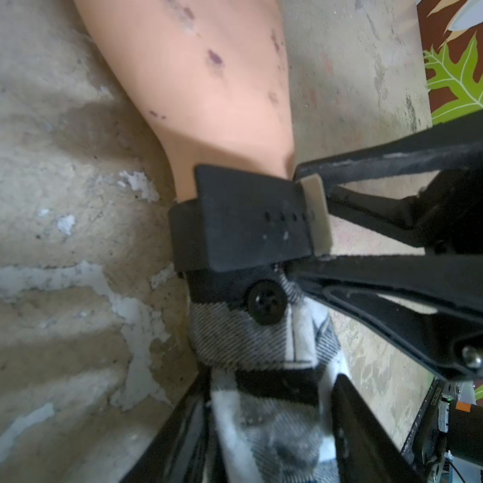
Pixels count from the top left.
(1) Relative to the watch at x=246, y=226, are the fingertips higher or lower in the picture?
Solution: The fingertips are lower in the picture.
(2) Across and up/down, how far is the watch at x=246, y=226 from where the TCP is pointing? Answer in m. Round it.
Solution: Needs 0.01 m to the left and 0.05 m up to point at the watch at x=246, y=226.
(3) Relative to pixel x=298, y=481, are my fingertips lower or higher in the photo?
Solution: The fingertips are higher in the photo.
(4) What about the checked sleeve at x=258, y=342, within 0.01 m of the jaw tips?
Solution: no
